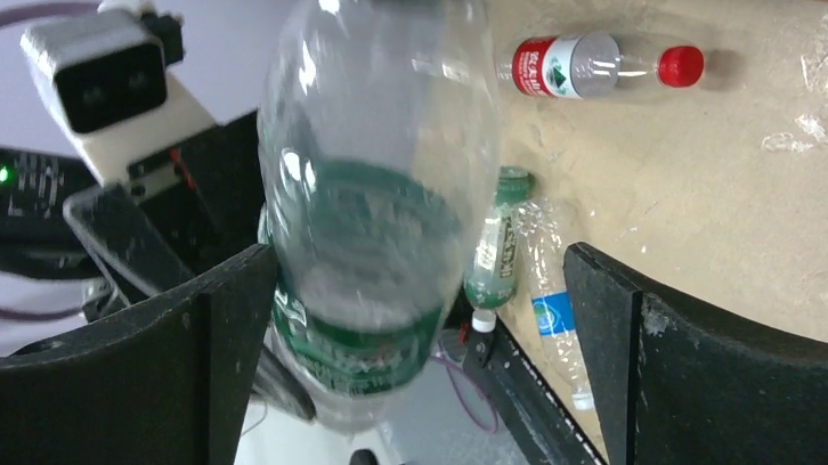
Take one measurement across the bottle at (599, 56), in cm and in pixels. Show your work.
Physical size: about 6.0 cm
Opposite edges: (597, 31), (603, 96)
Size in pixels = sqrt((603 - 597)^2 + (96 - 31)^2) = 65 px
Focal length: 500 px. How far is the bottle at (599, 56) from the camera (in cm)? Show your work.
Depth = focal length * physical size / size in pixels = 500 * 6.0 / 65 = 46.2 cm
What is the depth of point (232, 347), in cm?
11.5
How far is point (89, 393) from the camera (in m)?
0.066
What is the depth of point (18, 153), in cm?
24.6
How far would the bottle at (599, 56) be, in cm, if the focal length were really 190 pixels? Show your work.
Depth = focal length * physical size / size in pixels = 190 * 6.0 / 65 = 17.5 cm
